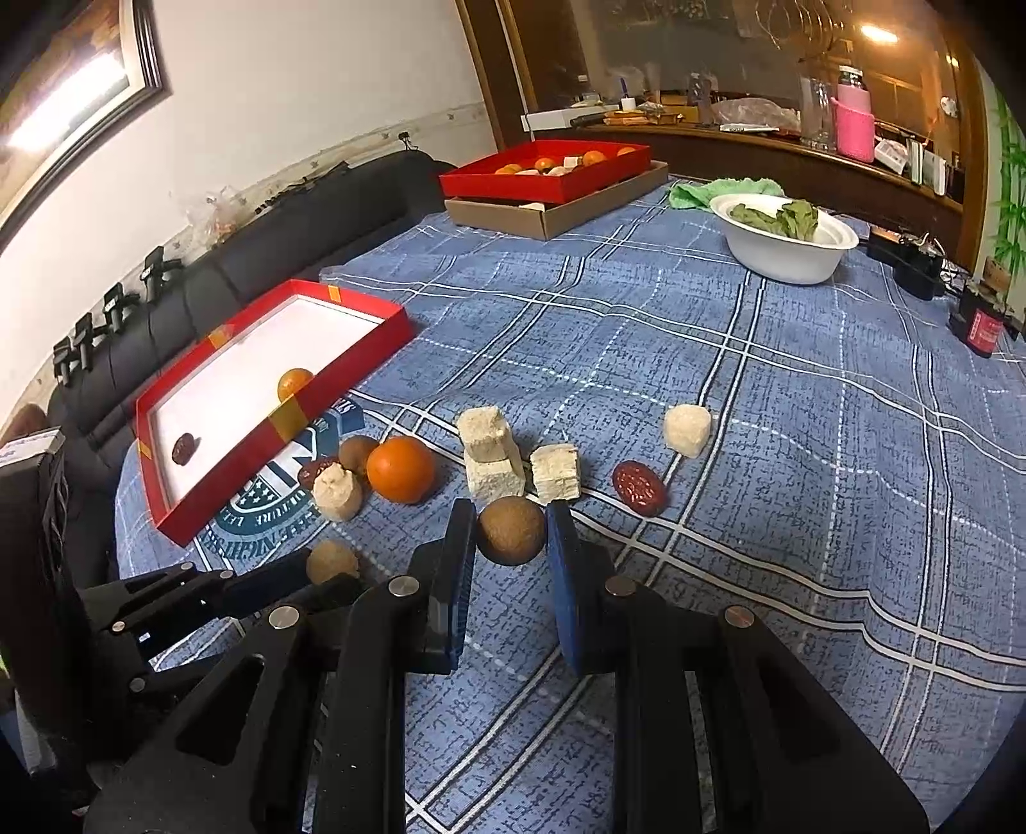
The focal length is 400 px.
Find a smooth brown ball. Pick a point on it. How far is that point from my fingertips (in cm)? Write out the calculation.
Where the fingertips would meet: pixel (511, 527), depth ≈ 12.9 cm
Smooth brown ball: pixel (511, 530), depth ≈ 11.0 cm
Forward = object depth - fingertip depth = 11.0 - 12.9 = -1.9 cm
Right of the fingertips ≈ 0.0 cm
Down from the fingertips ≈ -0.5 cm
Total distance = √(forward² + right² + down²) = √((-1.9)² + 0.0² + (-0.5)²) = 2.0 cm
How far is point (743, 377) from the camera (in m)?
0.206
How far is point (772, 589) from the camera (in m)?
0.121
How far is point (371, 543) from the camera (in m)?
0.182
